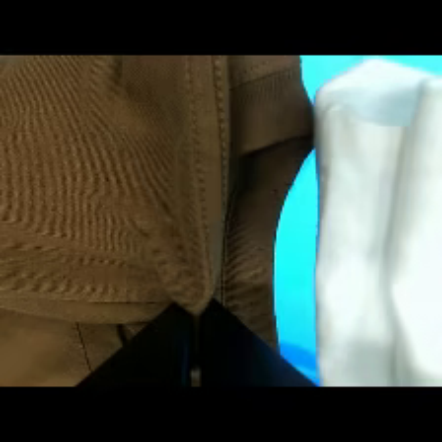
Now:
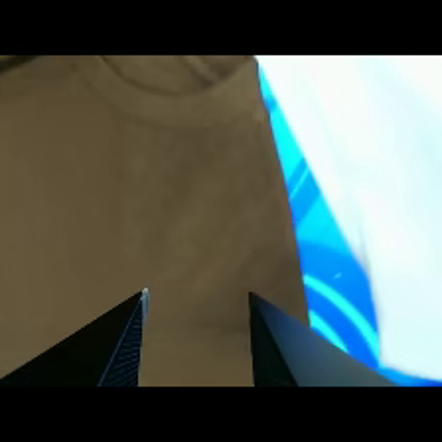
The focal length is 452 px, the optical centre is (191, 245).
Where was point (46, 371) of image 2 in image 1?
on the gripper
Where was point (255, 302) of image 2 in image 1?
on the gripper
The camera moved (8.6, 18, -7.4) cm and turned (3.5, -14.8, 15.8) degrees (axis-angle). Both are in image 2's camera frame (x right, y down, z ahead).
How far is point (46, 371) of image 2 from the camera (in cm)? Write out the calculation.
Same point in image 1: it moves with the camera, so can't triangulate
Depth by eye ≈ 12.8 cm
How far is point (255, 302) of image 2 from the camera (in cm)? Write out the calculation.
Same point in image 1: it moves with the camera, so can't triangulate
Depth by eye ≈ 18.4 cm
